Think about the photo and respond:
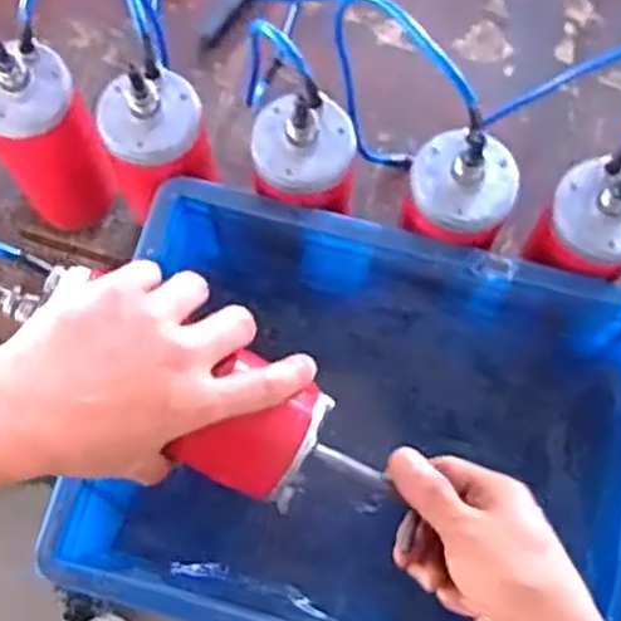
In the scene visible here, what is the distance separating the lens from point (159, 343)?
41.5 cm

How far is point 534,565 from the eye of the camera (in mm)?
434

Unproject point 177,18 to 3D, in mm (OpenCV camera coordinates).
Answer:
(-131, -285, 827)

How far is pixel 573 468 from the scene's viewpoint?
24.34 inches

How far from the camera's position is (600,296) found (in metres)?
0.58

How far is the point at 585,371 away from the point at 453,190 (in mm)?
184

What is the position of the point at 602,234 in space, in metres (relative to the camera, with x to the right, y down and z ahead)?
(0.199, -0.051, 0.564)

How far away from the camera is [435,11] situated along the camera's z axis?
32.51 inches

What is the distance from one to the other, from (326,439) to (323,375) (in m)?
0.05

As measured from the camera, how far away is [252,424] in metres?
0.46

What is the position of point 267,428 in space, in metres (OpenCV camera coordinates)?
(-0.025, 0.068, 0.463)

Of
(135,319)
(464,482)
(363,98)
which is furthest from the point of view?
(363,98)

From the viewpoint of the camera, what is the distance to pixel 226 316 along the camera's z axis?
17.78 inches

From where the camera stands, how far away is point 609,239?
0.56m

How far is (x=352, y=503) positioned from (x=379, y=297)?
15.9 cm

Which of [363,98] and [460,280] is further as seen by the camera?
[363,98]

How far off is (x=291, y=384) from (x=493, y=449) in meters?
0.23

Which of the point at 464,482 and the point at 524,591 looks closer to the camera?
the point at 524,591

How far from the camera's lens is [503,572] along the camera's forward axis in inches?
17.10

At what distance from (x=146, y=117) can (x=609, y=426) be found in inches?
16.21

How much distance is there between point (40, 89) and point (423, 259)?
0.987ft

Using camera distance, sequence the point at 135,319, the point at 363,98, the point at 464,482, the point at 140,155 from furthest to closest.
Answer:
the point at 363,98 > the point at 140,155 > the point at 464,482 > the point at 135,319

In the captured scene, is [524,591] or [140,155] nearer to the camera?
[524,591]
